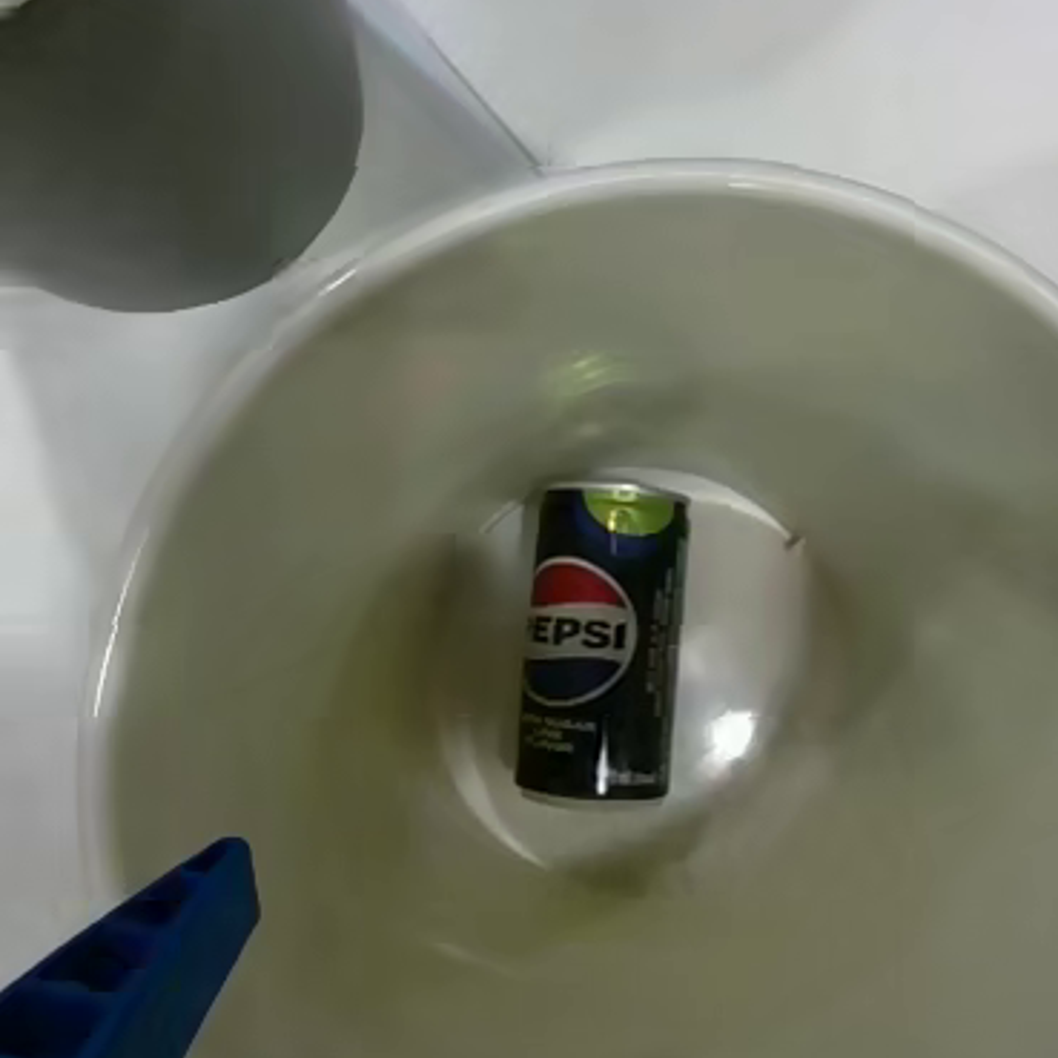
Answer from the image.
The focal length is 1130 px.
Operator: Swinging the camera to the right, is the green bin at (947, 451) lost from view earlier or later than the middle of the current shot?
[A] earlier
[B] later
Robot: [B]
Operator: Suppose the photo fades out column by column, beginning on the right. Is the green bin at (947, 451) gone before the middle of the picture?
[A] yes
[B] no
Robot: [A]
